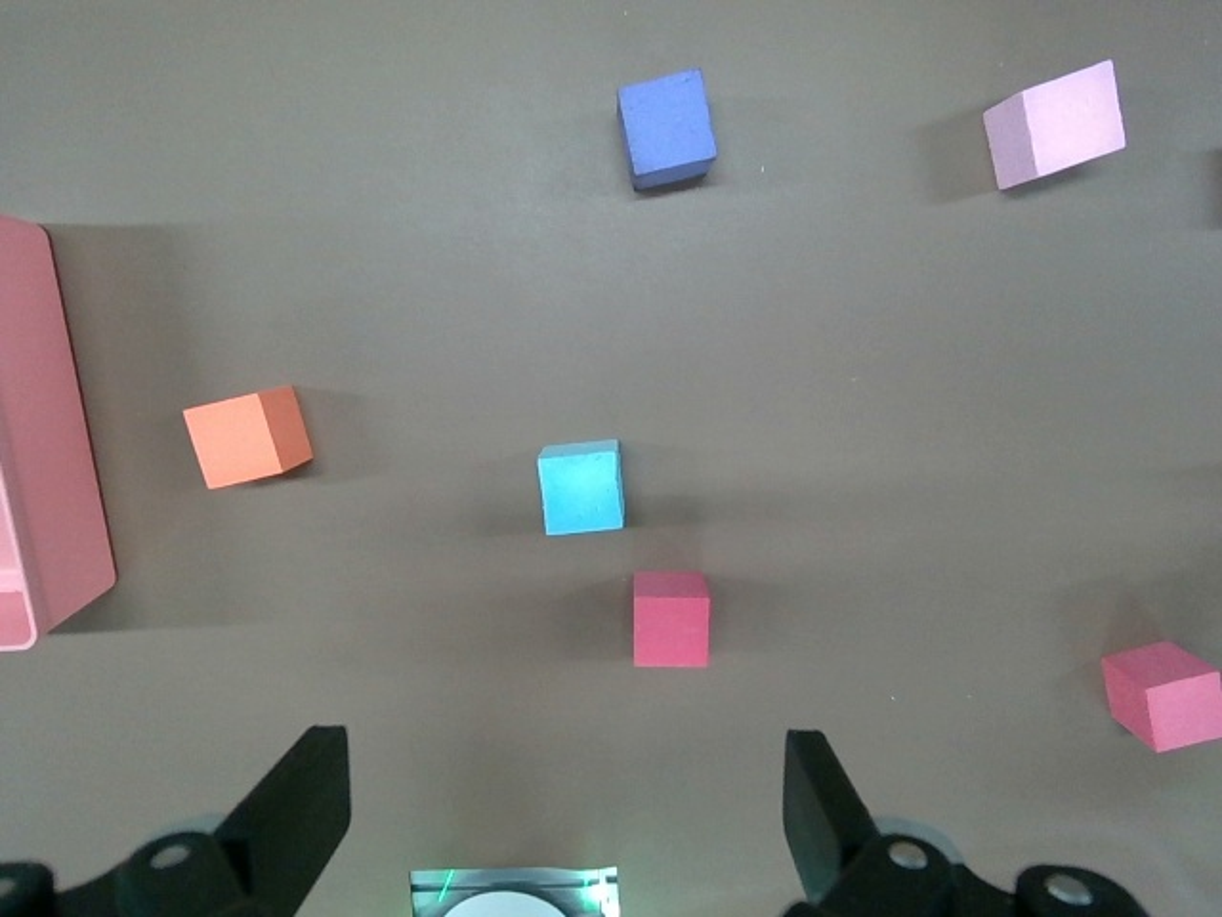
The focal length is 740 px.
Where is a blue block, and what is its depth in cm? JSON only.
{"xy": [663, 113], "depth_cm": 50.0}
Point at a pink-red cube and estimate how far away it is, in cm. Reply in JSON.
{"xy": [673, 602], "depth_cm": 56.8}
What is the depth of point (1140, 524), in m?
0.62
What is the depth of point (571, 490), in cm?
55.3
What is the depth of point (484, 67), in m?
0.55
